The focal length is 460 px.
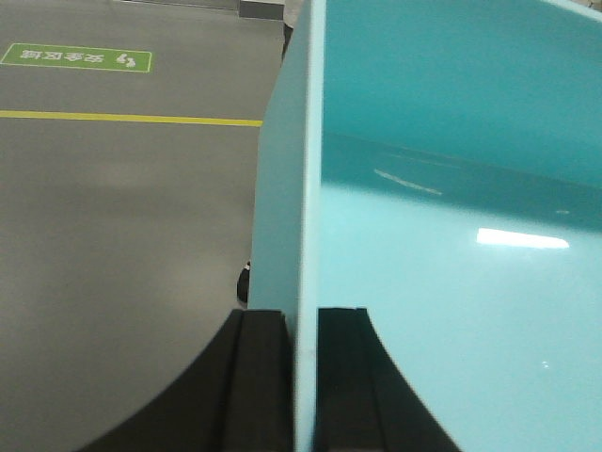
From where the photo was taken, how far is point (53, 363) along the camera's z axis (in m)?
1.276

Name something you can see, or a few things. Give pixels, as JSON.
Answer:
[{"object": "green floor sign", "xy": [76, 56]}]

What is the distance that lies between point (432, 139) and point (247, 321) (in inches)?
7.06

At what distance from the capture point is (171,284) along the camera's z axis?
1498 millimetres

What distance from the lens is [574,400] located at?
23.4cm

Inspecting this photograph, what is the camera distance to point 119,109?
207.5cm

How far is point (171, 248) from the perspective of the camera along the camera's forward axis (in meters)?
1.594

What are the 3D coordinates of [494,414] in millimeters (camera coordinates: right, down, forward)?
(95, 97, 218)

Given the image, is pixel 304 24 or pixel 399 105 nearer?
pixel 304 24

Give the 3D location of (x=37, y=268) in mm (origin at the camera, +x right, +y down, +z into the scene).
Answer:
(-798, 200, 1486)

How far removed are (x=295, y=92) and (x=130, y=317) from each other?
1369 millimetres

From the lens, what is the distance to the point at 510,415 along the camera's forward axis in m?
0.220

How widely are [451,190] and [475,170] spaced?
2.6 centimetres

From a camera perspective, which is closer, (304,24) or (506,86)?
(304,24)

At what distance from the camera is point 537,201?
10.67 inches

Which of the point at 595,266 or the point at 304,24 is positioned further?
the point at 595,266

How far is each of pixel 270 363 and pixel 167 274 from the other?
149.0 centimetres

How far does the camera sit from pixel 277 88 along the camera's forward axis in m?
0.236
